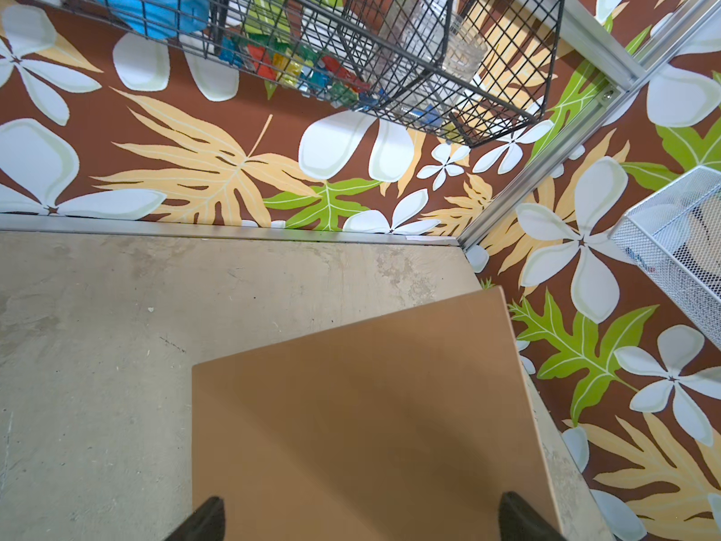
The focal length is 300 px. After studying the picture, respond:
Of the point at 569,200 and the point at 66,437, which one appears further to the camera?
the point at 569,200

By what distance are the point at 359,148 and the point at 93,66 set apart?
27.6cm

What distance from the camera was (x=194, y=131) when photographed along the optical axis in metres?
0.335

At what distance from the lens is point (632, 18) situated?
37.9cm

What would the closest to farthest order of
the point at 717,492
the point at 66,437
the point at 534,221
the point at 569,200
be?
the point at 66,437 → the point at 717,492 → the point at 569,200 → the point at 534,221

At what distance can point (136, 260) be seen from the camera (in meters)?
0.351

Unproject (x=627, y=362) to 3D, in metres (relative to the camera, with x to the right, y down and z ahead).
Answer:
(0.424, 0.136, 0.467)

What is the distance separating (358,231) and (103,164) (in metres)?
0.361

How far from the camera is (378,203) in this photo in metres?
0.523

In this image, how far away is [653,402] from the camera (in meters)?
0.440

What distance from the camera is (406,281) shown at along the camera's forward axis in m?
0.526

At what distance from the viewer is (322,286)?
0.444 m

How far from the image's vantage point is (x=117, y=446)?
0.872 ft

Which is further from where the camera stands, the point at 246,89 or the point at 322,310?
the point at 322,310

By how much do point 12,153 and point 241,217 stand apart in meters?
0.223

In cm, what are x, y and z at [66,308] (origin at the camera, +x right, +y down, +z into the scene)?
(-28.3, 3.4, 30.1)

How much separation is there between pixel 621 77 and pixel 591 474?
1.967ft

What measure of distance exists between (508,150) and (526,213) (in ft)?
0.484

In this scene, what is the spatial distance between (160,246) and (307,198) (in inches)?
7.84

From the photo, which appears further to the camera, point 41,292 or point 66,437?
point 41,292

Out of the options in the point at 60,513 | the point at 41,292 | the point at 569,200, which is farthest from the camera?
the point at 569,200

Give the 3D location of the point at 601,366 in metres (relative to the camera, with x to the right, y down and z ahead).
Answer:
(0.406, 0.151, 0.495)

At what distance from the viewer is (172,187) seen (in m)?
0.380
